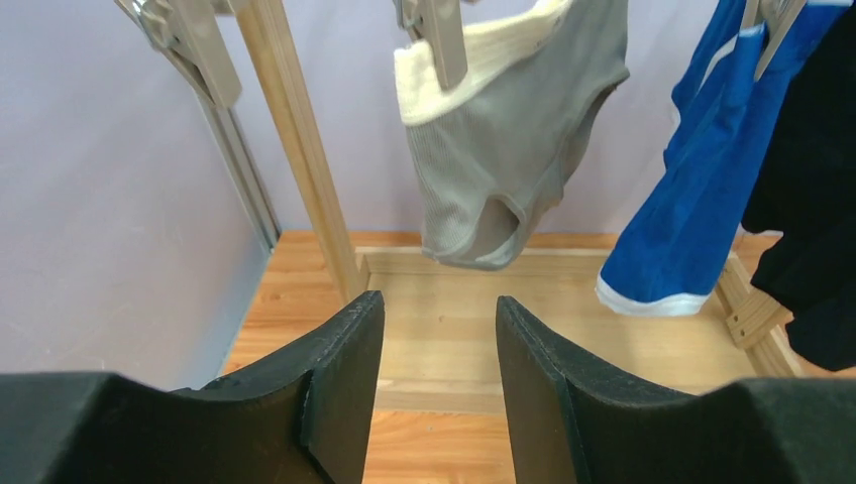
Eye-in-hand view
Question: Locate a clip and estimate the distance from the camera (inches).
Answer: (439,40), 8.0 inches

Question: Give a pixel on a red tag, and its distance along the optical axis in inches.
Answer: not in this picture

